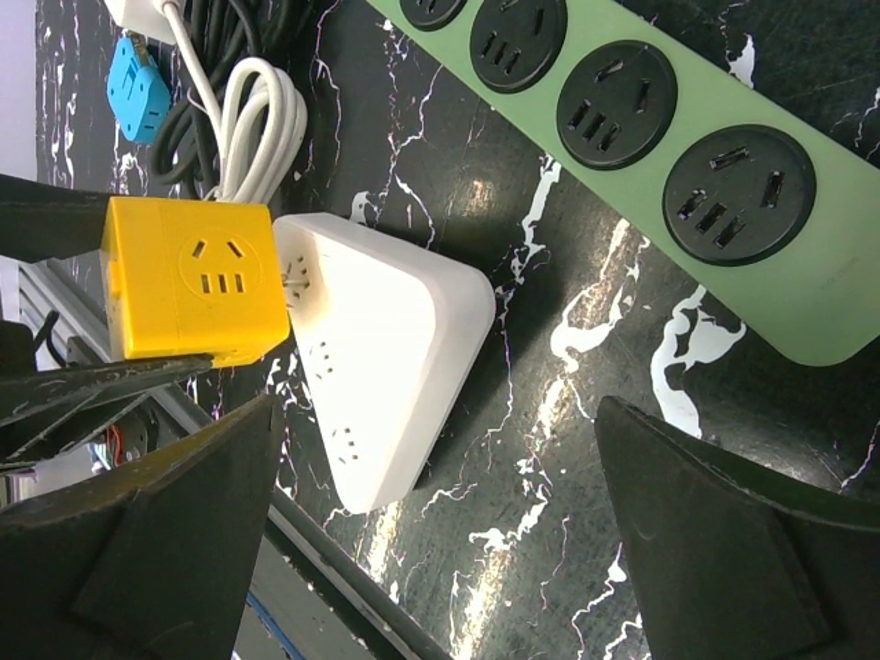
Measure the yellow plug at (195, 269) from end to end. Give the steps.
Actual size ~ 6.0 cm
Opposite edges: (195, 201), (195, 352)
Apparent size = 352 - 201 = 151 px
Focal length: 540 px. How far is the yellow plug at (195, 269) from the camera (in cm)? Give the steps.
Distance from the camera = focal length * actual size / apparent size = 540 * 6.0 / 151 = 21.5 cm
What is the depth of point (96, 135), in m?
0.48
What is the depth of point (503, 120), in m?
0.22
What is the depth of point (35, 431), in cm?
20.2
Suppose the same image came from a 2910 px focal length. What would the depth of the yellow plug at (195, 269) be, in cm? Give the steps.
Distance from the camera = focal length * actual size / apparent size = 2910 * 6.0 / 151 = 115.6 cm
